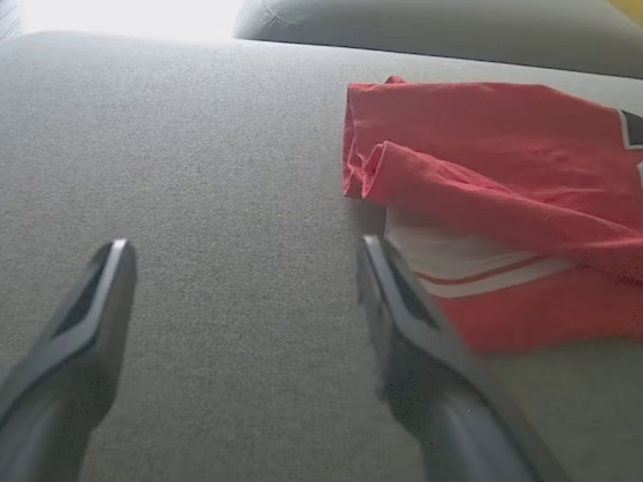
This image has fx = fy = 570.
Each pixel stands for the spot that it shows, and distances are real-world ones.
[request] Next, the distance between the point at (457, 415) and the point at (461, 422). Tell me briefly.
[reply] Somewhere around 0.1 cm.
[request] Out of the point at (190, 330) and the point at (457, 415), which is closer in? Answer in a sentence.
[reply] The point at (457, 415) is closer.
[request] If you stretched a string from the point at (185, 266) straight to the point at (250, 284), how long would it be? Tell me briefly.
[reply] roughly 3.2 cm
